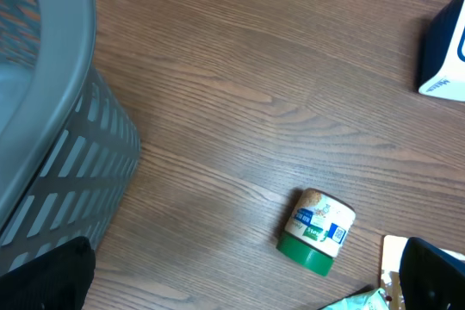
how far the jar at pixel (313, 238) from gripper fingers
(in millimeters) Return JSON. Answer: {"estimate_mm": 235}
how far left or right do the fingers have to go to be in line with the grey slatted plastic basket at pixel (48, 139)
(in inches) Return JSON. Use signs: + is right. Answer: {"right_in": -2.6}
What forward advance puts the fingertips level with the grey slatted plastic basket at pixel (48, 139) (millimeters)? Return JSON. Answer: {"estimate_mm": 20}
